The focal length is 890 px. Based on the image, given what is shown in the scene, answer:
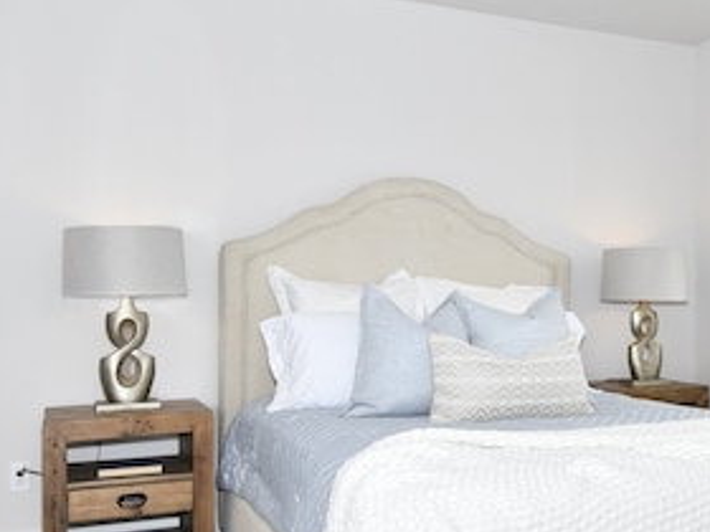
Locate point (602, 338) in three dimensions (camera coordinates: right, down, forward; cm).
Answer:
(128, 37, 448)

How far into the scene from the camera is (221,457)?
3.70m

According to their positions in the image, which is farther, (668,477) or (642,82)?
(642,82)

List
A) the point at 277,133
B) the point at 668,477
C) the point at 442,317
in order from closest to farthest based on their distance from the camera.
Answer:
1. the point at 668,477
2. the point at 442,317
3. the point at 277,133

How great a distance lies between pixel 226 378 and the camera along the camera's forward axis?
3.77 metres

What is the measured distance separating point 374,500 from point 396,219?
2276mm

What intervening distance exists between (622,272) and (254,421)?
6.28 ft

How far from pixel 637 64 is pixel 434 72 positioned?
1.17 metres

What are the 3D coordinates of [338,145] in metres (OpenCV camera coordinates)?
(-0.06, -0.54, 4.09)

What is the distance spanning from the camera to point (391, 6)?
4183 mm

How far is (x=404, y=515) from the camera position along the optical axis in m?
1.78

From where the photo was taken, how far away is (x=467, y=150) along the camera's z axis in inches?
169

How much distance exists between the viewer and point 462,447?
7.14ft

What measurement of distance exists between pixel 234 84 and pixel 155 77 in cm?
31

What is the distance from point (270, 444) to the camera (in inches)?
120

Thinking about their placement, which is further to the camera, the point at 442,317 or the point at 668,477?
the point at 442,317

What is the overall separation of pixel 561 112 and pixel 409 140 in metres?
0.85

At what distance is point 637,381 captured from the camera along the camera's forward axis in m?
4.21

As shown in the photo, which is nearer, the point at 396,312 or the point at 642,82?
the point at 396,312

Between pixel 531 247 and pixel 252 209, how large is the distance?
4.31 ft

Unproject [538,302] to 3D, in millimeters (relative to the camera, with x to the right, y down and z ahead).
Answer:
(773, 153, 3679)

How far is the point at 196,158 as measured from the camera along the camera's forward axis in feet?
12.8

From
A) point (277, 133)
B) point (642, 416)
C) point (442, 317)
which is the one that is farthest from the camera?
point (277, 133)
